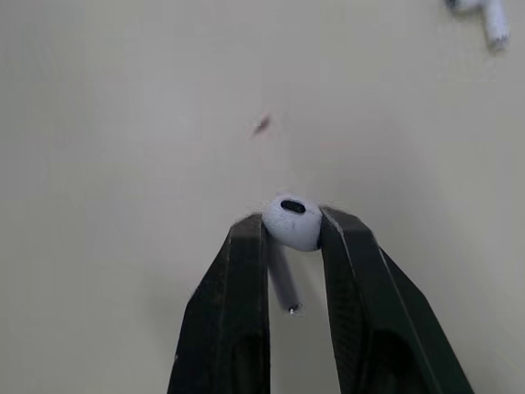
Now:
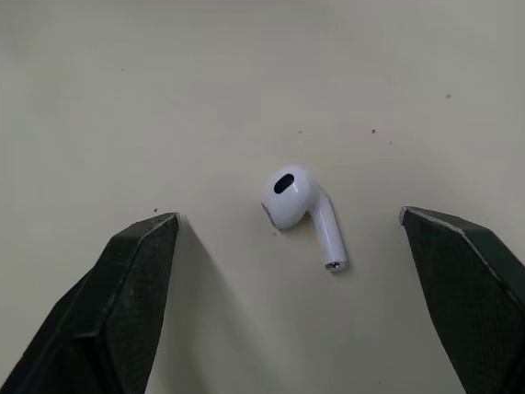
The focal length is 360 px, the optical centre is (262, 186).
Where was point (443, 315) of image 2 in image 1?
on the gripper
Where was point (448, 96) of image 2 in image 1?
out of view
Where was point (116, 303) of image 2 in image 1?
on the gripper
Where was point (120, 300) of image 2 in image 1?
on the gripper
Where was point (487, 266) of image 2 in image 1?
on the gripper
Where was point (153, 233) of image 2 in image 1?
on the gripper
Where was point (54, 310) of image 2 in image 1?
on the gripper
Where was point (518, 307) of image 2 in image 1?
on the gripper
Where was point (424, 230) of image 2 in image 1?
on the gripper
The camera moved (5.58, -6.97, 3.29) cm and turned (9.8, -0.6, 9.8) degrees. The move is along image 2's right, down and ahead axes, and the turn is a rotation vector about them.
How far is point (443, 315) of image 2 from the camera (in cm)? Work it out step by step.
Match in image 1: it moves with the camera, so can't triangulate
Depth by eye ≈ 7.9 cm
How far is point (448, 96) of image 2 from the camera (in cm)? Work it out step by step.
Match in image 1: out of view, so can't triangulate
Depth by eye ≈ 12.1 cm
